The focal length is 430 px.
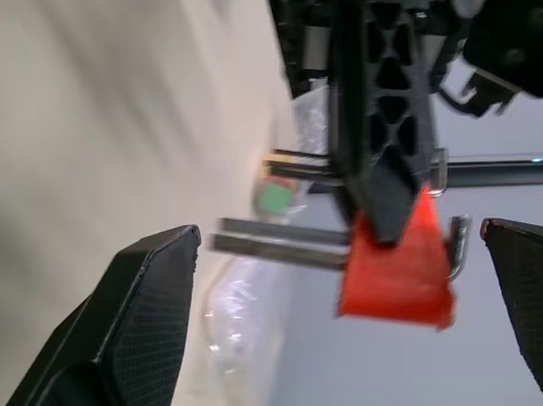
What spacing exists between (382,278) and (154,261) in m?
0.061

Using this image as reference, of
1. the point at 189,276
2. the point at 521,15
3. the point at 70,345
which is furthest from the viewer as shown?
the point at 521,15

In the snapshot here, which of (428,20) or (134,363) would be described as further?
(428,20)

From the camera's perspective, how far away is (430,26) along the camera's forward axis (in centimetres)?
12.7

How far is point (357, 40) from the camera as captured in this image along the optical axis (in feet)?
0.380

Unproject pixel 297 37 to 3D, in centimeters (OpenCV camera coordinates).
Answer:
(0.9, -5.4, 14.0)

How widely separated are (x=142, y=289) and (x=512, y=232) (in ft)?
0.250

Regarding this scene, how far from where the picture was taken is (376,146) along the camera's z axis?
10.9cm

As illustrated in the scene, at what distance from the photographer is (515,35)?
143 mm

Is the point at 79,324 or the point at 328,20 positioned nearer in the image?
the point at 79,324

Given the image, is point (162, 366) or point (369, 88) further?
point (369, 88)

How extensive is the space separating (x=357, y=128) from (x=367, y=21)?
0.099ft

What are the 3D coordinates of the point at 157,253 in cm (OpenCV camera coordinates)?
(-2.1, 0.9, 7.9)

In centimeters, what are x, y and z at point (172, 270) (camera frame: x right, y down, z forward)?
(-2.0, 1.3, 8.6)

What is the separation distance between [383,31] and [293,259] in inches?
2.84

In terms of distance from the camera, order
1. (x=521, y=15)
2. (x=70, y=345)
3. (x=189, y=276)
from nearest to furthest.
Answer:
(x=70, y=345), (x=189, y=276), (x=521, y=15)

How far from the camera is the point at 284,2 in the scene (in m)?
0.138

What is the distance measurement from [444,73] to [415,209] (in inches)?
2.20

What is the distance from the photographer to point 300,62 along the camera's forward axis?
14.6 centimetres

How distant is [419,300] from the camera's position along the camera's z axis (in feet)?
0.358

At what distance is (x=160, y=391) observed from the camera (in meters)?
0.076

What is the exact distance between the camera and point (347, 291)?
0.110 meters
